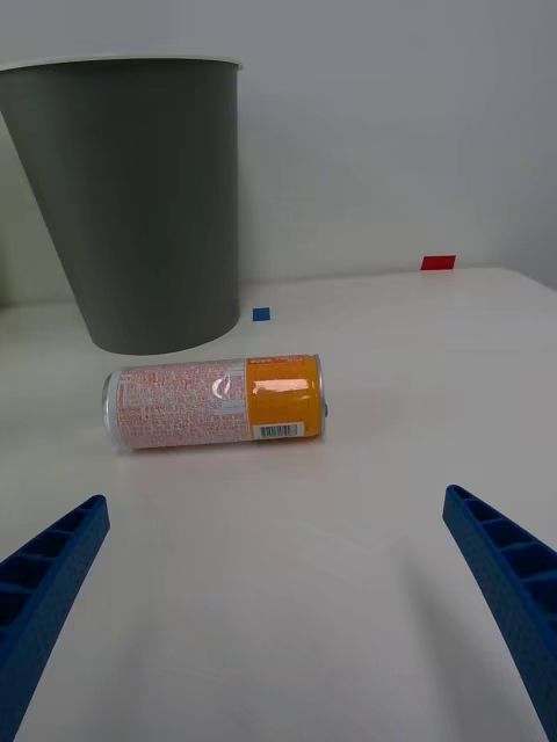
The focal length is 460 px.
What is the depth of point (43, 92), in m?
0.303
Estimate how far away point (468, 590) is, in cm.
19.7
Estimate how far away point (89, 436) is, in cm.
31.4
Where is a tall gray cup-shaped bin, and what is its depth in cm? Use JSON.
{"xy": [139, 197], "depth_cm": 34.8}
